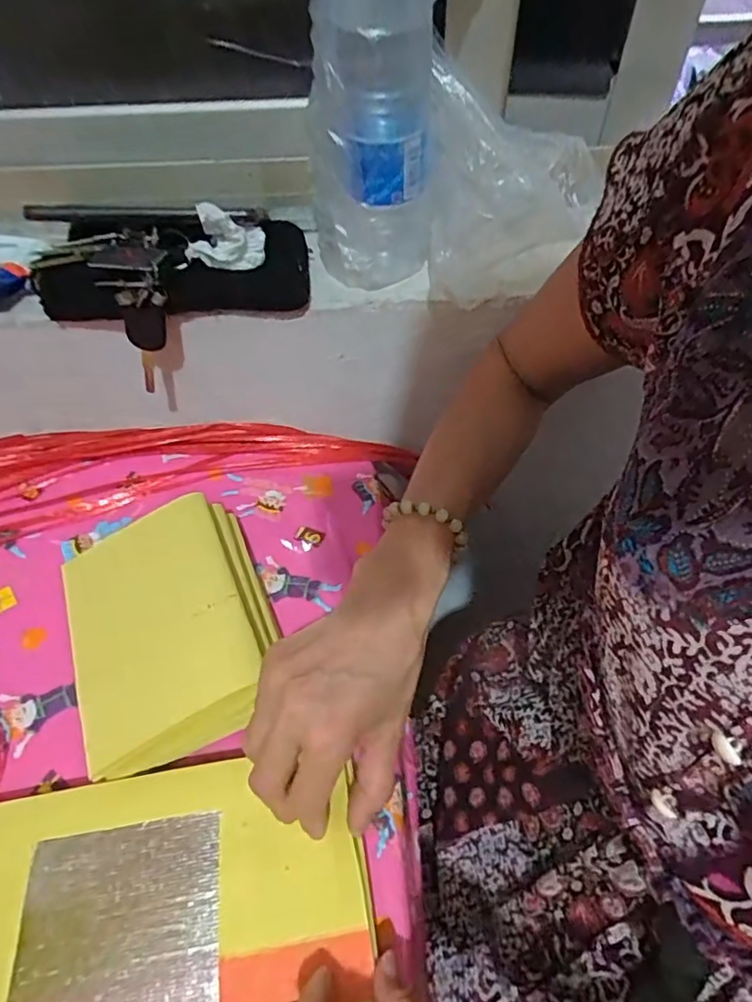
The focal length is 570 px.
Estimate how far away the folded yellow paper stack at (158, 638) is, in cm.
38.9
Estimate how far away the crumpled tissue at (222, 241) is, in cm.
42.9
